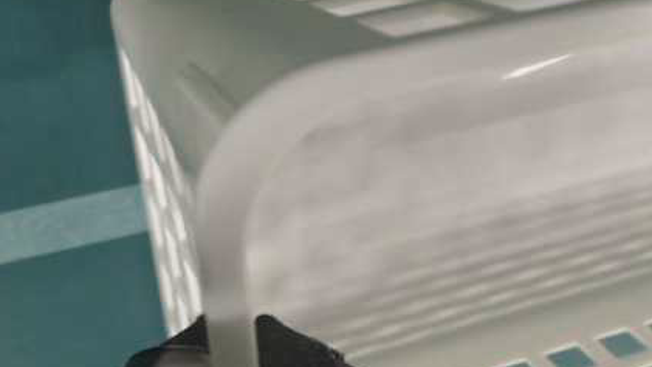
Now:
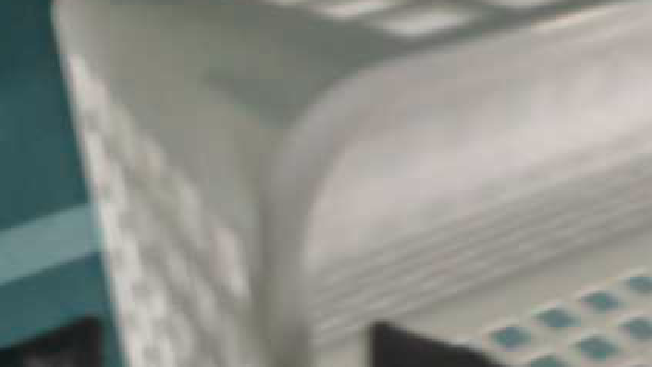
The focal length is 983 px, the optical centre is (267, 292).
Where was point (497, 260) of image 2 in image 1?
[606, 268]
